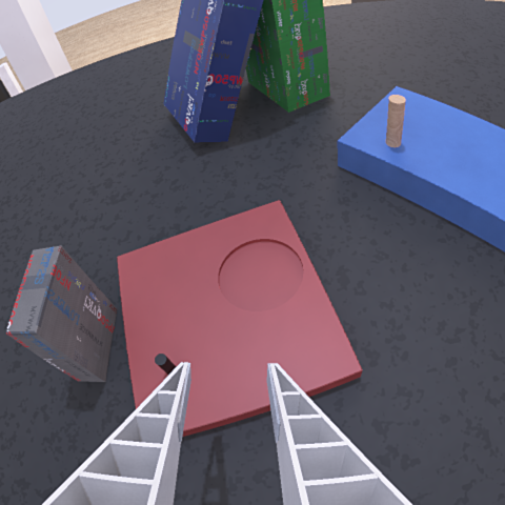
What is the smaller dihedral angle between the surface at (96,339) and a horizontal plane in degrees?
90°

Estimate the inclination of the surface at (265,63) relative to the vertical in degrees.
0°

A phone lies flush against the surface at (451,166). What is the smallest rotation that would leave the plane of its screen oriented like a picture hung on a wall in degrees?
90°

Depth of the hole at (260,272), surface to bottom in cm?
0.3 cm

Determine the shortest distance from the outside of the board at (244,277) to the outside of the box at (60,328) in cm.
0.8 cm

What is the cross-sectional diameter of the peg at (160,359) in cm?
0.7 cm

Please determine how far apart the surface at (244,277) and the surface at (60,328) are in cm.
11.8 cm

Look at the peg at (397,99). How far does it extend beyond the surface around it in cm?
4.0 cm

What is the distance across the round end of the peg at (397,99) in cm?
1.2 cm

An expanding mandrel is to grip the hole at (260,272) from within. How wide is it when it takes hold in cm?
5.5 cm

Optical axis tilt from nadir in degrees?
37°

